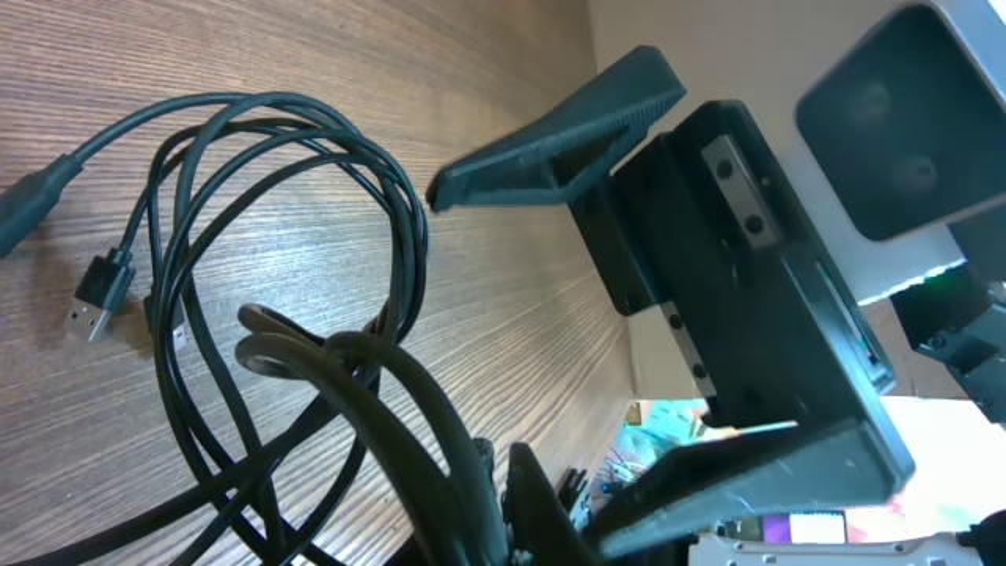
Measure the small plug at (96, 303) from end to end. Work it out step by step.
True span ≈ 3.6 cm
Edge pixels: (82, 336), (119, 249)
Span in the image = √((119 − 82)² + (336 − 249)²) = 95 px
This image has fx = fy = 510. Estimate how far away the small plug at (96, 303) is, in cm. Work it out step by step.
Depth = focal length × true span / span in the image = 510 × 3.6 / 95 = 19.3 cm
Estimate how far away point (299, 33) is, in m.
0.29
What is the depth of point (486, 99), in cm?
50.4
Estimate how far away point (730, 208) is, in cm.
15.8
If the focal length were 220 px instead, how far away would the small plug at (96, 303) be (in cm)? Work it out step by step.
Depth = focal length × true span / span in the image = 220 × 3.6 / 95 = 8.3 cm
